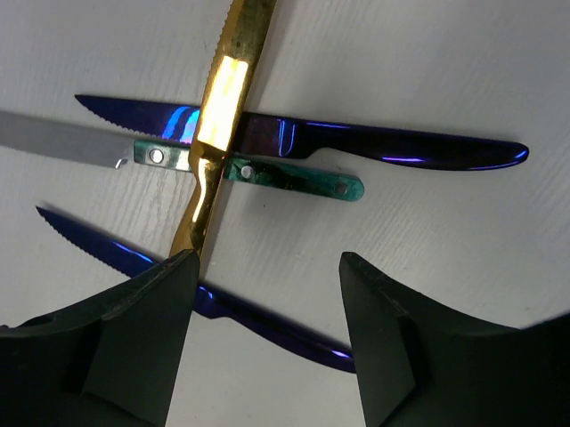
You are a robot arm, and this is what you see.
If this photo were printed on thin paper and viewed through the back against a light, would the gold knife located at (223, 116) appear to the left or right of the dark blue knife located at (374, 147)? right
Which way would a fan aimed from the gold knife located at (223, 116) at the dark blue knife located at (374, 147) push the air, left or right as seen by the camera? right
